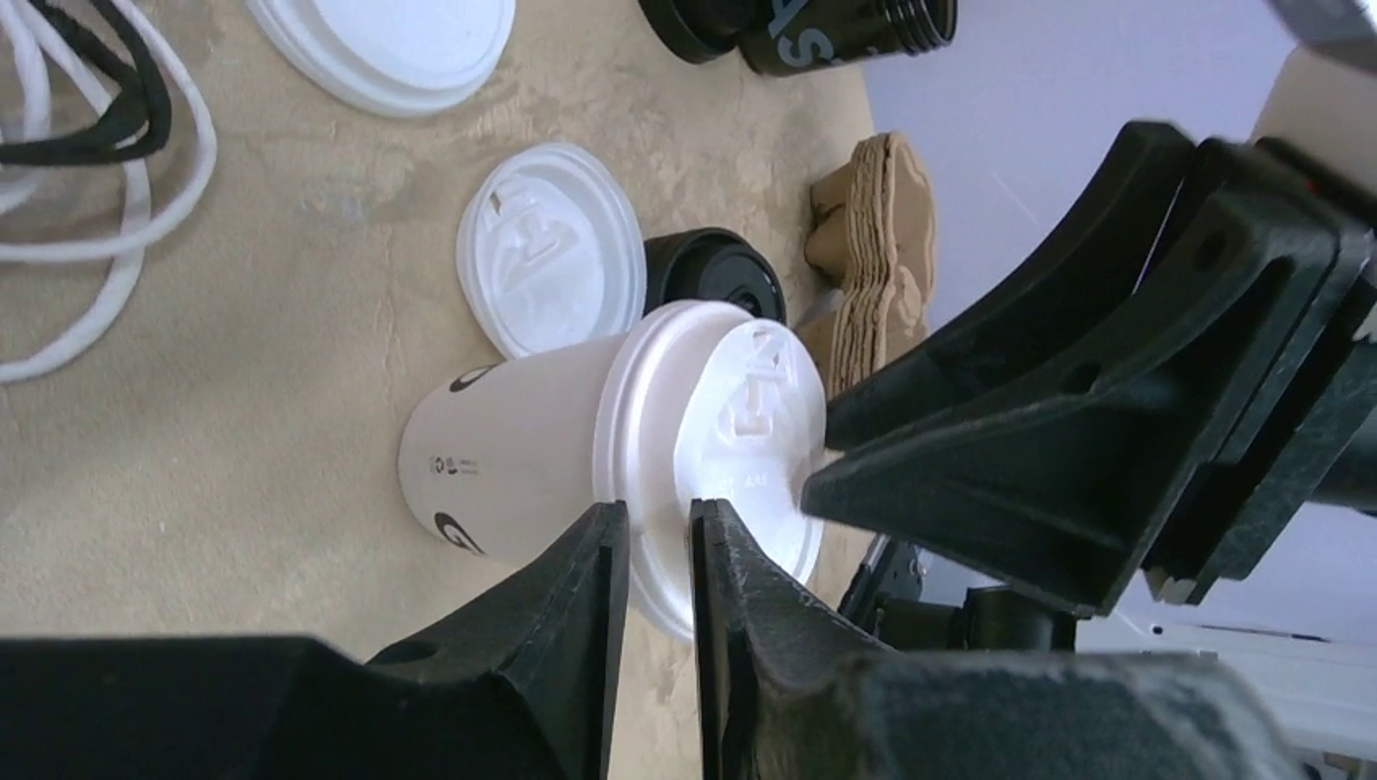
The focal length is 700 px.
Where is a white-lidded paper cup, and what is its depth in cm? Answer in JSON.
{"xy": [651, 418], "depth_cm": 16.0}
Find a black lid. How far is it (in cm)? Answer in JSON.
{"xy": [705, 267], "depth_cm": 30.8}
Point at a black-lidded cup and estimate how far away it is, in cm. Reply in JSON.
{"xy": [828, 44], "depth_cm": 38.6}
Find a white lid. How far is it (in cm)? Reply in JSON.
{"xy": [548, 252], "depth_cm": 27.5}
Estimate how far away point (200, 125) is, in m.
0.18
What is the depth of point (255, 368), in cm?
19.4
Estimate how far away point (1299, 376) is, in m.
0.14
